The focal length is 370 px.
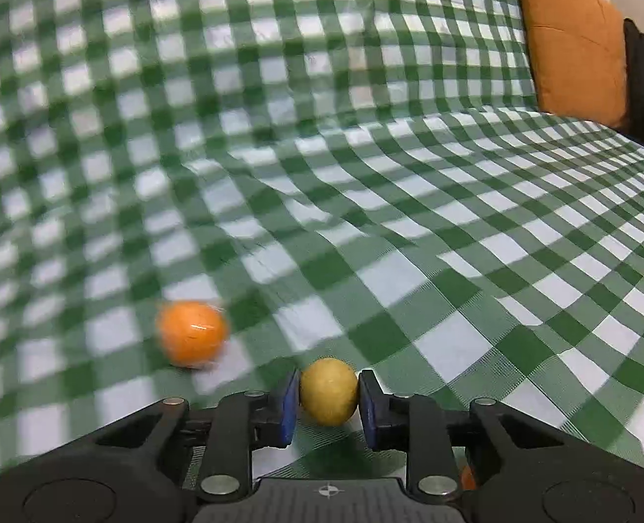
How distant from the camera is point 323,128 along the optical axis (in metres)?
0.470

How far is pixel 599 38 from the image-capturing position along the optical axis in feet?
1.813

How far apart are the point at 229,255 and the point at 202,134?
0.775ft

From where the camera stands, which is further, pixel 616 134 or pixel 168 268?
pixel 616 134

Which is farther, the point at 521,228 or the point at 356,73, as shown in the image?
the point at 356,73

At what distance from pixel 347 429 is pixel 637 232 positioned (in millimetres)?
371

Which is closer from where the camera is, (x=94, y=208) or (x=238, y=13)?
(x=94, y=208)

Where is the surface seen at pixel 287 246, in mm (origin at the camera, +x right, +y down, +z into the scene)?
(-24, -11, 258)

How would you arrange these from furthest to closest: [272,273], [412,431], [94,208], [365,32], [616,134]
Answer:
1. [616,134]
2. [365,32]
3. [94,208]
4. [272,273]
5. [412,431]

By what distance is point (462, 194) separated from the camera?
1.103 feet

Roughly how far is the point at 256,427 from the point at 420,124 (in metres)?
0.451

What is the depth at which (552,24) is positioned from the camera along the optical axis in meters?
0.530

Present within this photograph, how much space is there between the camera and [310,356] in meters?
0.189

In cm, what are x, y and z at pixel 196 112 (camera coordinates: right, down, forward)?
(-15.0, -18.2, 40.4)

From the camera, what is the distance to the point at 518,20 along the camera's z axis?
0.563 m

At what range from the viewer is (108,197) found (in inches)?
12.99

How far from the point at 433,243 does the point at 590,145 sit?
0.496 meters

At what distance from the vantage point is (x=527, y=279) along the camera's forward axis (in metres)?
0.237

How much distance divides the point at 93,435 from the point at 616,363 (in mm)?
249

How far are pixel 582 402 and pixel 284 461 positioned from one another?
0.474 ft

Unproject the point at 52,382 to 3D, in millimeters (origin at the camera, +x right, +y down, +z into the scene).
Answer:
(-167, 71, 174)

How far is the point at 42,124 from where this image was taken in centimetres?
32.0

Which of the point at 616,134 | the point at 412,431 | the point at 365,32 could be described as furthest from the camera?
the point at 616,134
